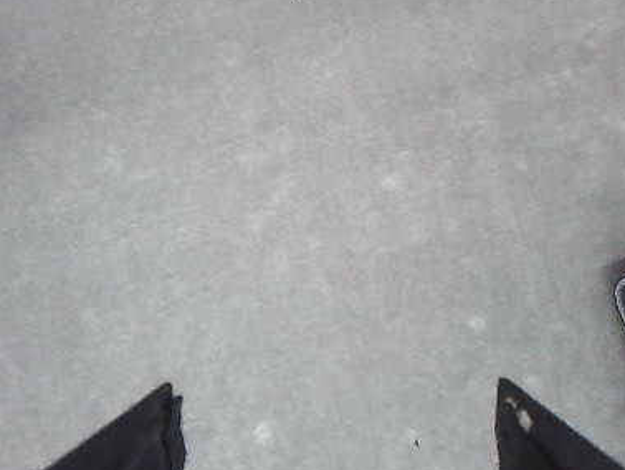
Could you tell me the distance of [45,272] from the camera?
372 millimetres

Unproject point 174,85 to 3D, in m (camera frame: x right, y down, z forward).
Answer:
(-0.071, -0.077, 0.390)

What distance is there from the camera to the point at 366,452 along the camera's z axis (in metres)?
0.39

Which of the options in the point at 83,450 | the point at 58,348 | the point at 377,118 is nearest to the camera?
the point at 83,450

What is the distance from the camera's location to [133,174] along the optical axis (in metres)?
0.38

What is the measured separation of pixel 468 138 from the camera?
1.350 ft

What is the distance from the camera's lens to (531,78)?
42.1 centimetres

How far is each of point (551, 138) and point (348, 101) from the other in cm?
11.8

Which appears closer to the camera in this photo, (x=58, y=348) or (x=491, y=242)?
(x=58, y=348)

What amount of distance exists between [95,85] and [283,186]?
10.8cm

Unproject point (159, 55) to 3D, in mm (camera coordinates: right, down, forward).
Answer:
(-79, -93, 390)

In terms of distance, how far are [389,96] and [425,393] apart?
160mm

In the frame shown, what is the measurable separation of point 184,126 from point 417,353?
17.0 cm

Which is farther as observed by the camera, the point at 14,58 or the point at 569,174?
the point at 569,174

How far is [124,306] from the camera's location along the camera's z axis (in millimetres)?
376

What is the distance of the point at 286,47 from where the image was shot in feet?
1.31

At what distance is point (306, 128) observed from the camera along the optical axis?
0.40m

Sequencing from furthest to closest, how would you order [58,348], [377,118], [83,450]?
[377,118] > [58,348] > [83,450]

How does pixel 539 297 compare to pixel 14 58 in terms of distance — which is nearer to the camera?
pixel 14 58

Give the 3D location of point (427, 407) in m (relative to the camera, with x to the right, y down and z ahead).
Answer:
(0.060, 0.091, 0.394)

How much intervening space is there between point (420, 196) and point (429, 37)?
0.09 m

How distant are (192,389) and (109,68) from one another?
6.60 inches

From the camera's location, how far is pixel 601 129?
1.392 feet
